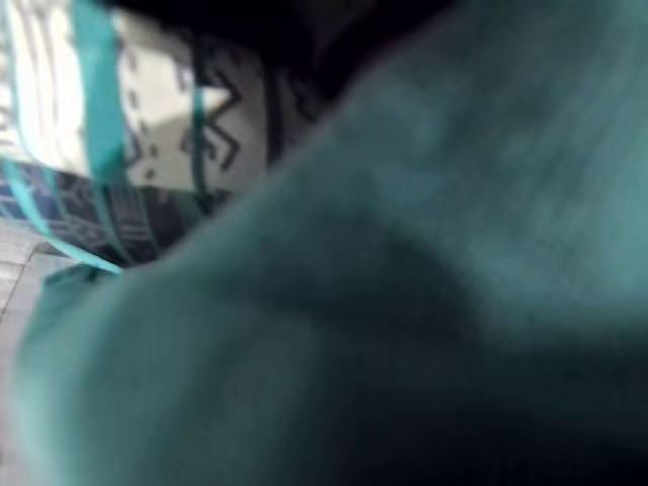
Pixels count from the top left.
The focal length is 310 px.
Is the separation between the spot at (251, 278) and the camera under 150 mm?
Yes

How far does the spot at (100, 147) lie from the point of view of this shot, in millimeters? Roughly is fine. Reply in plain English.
I'd estimate 68 mm.

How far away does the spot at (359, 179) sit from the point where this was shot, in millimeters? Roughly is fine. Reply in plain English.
Looks like 60 mm.

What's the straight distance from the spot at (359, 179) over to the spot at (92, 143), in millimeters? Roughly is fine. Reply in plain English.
Somewhere around 60 mm.

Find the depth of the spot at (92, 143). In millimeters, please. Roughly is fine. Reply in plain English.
Roughly 68 mm from the viewpoint.

